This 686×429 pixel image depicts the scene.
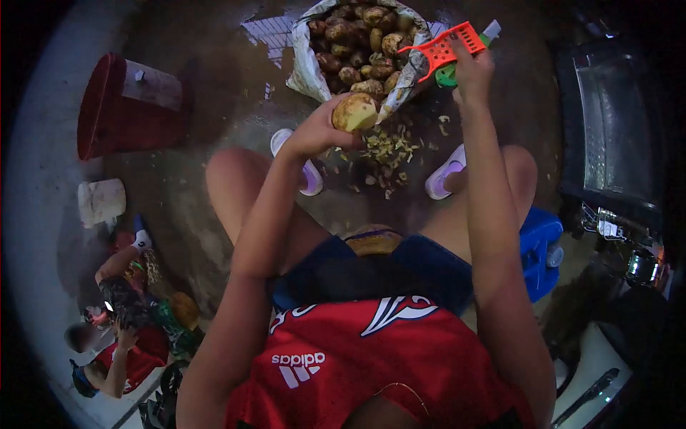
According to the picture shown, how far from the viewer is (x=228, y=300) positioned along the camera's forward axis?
25.7cm

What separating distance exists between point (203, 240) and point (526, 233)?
51.51 inches

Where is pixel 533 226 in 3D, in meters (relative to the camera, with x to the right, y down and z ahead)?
(0.513, 0.037, 0.422)

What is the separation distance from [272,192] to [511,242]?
332mm

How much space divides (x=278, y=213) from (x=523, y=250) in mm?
599

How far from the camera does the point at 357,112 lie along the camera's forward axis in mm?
253

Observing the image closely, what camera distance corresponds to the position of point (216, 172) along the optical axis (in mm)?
327

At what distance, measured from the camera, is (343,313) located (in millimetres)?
238

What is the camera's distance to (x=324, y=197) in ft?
2.649

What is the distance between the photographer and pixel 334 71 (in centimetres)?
52.4

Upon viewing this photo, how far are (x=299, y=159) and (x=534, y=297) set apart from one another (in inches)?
28.95

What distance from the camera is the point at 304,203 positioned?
820 millimetres

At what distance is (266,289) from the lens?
0.965 ft

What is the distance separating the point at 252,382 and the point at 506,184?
0.369 metres

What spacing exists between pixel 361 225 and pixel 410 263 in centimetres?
47.0

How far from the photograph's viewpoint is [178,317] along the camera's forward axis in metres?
0.790

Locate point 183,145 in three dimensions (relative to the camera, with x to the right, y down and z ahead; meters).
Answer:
(-0.785, -0.334, 0.853)

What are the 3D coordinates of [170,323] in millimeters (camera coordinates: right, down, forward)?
(-857, 554, 749)
